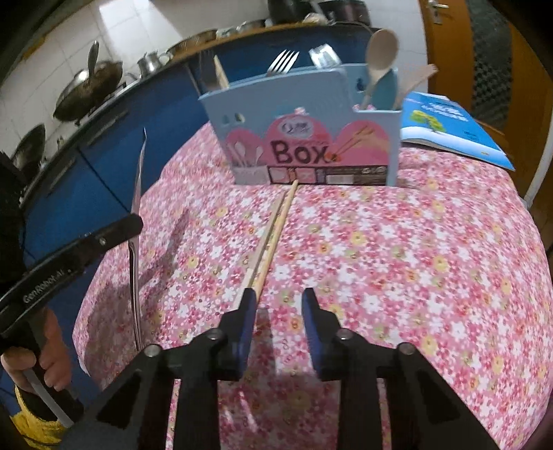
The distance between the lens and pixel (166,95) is 43.0 cm.
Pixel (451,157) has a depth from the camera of 18.2 cm.
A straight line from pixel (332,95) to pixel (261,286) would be 15.7 cm long.
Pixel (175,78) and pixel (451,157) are 65.5 cm apart.
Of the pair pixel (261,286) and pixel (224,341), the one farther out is pixel (261,286).
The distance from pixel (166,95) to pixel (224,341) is 63.8 cm.
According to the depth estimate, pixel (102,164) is 41.3 cm from the camera.
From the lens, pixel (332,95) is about 13.2 cm away.
